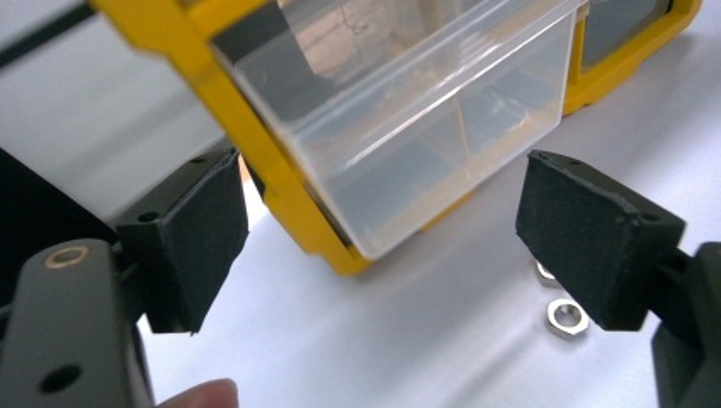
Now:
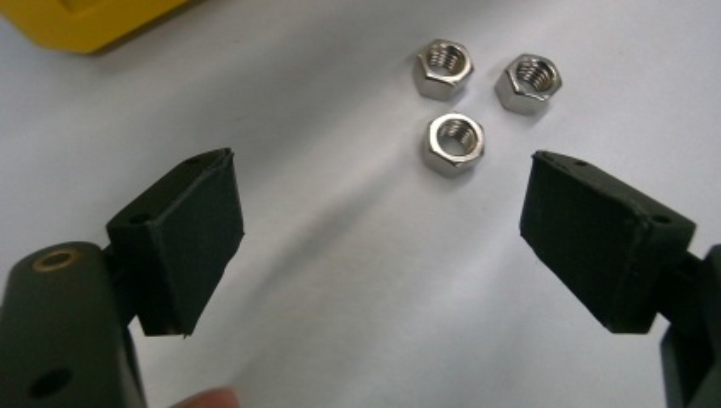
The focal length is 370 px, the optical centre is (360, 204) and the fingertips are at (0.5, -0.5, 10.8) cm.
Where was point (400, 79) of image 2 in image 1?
[527, 274]
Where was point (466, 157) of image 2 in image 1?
[577, 328]
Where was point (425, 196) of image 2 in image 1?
[554, 354]
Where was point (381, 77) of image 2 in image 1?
[515, 274]
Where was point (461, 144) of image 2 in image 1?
[573, 317]
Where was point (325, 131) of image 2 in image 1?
[483, 311]
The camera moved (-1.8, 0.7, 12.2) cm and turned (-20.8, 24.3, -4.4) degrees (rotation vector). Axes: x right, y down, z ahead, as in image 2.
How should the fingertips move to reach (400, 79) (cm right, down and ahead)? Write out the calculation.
In image 1: (527, 274)
Lens distortion: small
With the camera's turn undone = (527, 274) rotated by (20.8, -24.3, 4.4) degrees = (358, 142)
Disparity in y = 142 - 79 = 63 px
Pixels from centre = 142 - 204 = -62 px
Depth = (focal length * move down - pixels from centre * move ahead) / disparity = (370 * 0.7 - (-62) * 12.2) / 63 = (259 - (-756.4)) / 63 = 1015.4 / 63 = 16.1 cm
Right of the camera = (x - centre x) * depth / focal length = (400 - 360) * 16.1 / 370 = 1.7 cm
Down from the camera = (y - centre y) * depth / focal length = (79 - 204) * 16.1 / 370 = -5.4 cm
From the fingertips = (right, down, depth) - fingertips = (1.7, -5.4, 16.1) - (0.5, -0.5, 10.8) = (1.2, -4.9, 5.3) cm
Would the fingertips close on that exact spot? no
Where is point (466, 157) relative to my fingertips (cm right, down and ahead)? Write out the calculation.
In image 1: (577, 328)
Lens distortion: small
With the camera's turn undone = (577, 328) rotated by (20.8, -24.3, 4.4) degrees = (389, 189)
Disparity in x = 389 - 466 = -77 px
Pixels from centre = 389 - 360 = 29 px
Depth = (focal length * move right - pixels from centre * move ahead) / disparity = (370 * (-1.8) - 29 * 12.2) / (-77) = (-666 - 353.8) / (-77) = -1019.8 / (-77) = 13.2 cm
Right of the camera = (x - centre x) * depth / focal length = (466 - 360) * 13.2 / 370 = 3.8 cm
Down from the camera = (y - centre y) * depth / focal length = (157 - 204) * 13.2 / 370 = -1.7 cm
From the fingertips = (right, down, depth) - fingertips = (3.8, -1.7, 13.2) - (0.5, -0.5, 10.8) = (3.3, -1.2, 2.4) cm
Would the fingertips close on that exact spot? no
